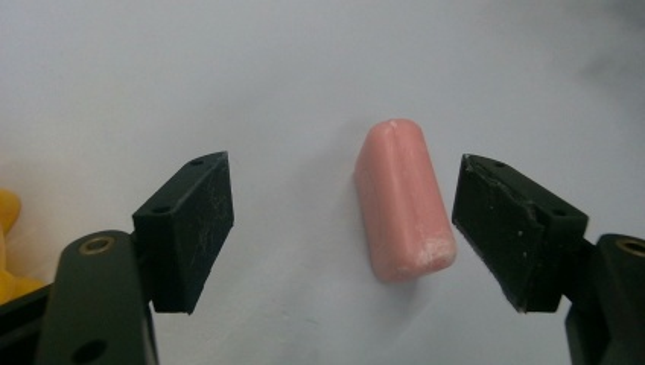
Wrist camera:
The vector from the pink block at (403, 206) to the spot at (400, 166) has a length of 0.020 m.
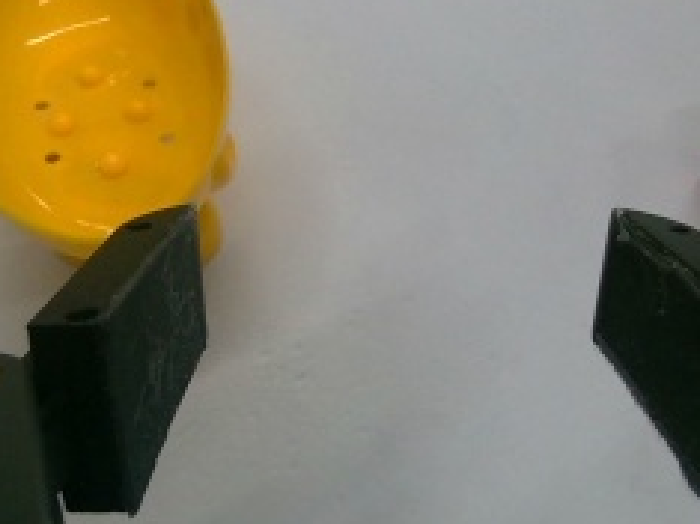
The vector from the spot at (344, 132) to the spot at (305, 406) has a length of 0.103 m.
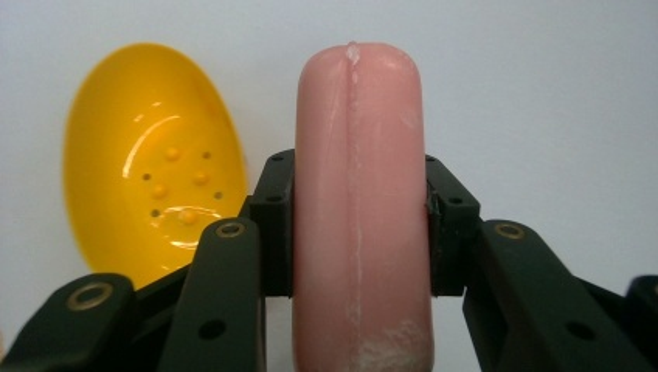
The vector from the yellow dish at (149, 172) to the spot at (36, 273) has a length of 0.081 m.
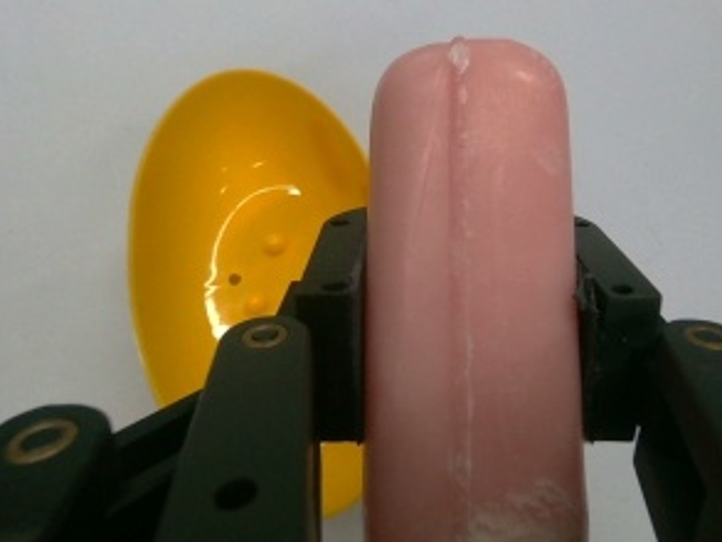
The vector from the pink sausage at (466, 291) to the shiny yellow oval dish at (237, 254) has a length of 0.121 m.
